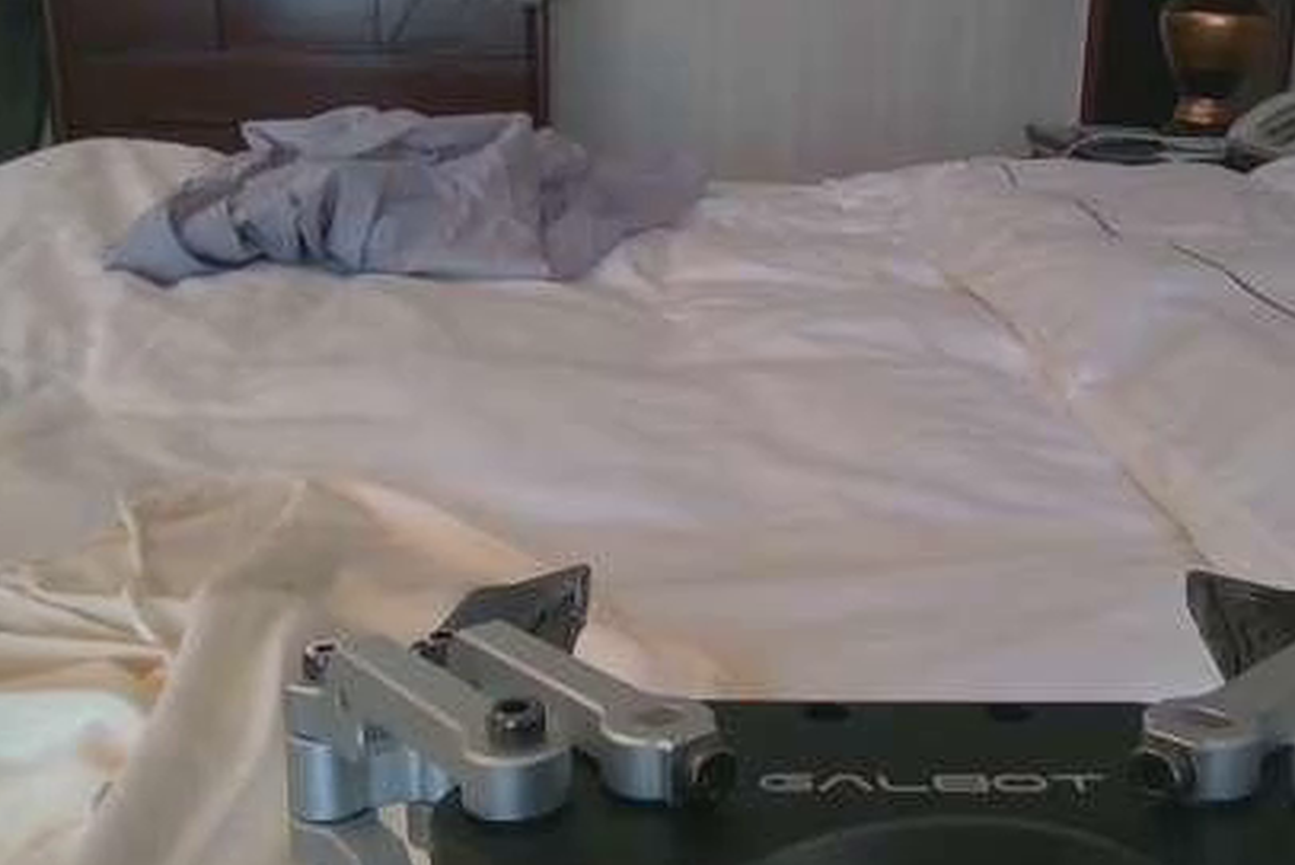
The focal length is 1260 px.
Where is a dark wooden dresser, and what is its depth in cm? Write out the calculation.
Pixel: (173, 49)
Edges: (50, 45), (547, 59)
Apparent size = √((547 − 50)² + (59 − 45)²) = 497 px
True size ≈ 113.1 cm
Distance from the camera = focal length × true size ÷ apparent size = 1260 × 113.1 ÷ 497 = 286.7 cm
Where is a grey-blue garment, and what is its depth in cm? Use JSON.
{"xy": [400, 193], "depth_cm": 113.9}
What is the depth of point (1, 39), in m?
2.976
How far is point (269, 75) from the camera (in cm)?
297.2
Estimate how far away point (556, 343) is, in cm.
90.8
